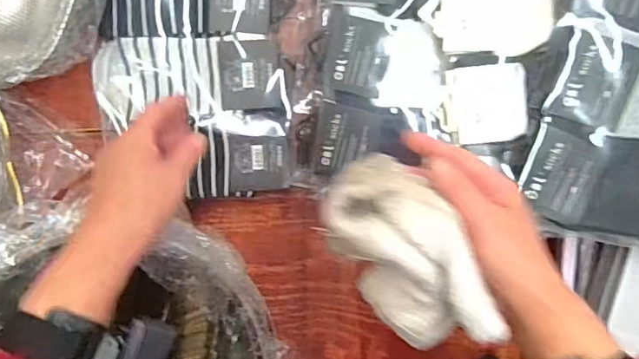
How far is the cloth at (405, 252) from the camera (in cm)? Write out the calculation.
Edges: (370, 154), (484, 344)
True size: about 15.2 cm
Size in pixels = sqrt((484 - 370)^2 + (344 - 154)^2) = 222 px
Focal length: about 520 px
Distance = focal length * true size / size in pixels = 520 * 15.2 / 222 = 35.6 cm
